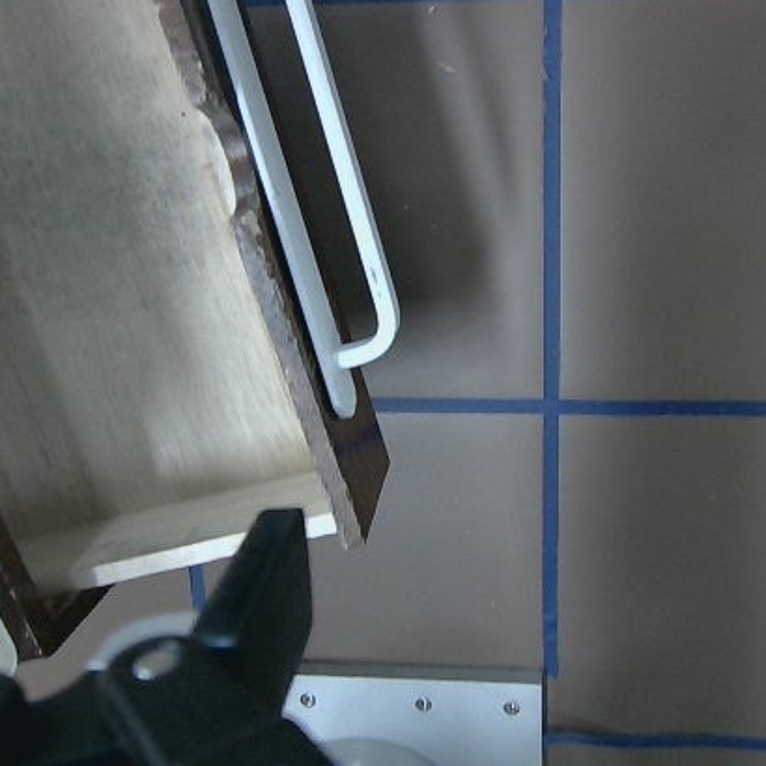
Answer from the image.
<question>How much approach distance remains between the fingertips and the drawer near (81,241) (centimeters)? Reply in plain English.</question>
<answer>23.1 cm more.</answer>
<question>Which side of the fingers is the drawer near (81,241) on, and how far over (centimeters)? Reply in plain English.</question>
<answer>From here, 20.4 cm left.</answer>
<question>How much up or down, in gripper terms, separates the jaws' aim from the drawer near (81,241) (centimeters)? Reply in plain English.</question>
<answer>Jog 2.3 cm up.</answer>
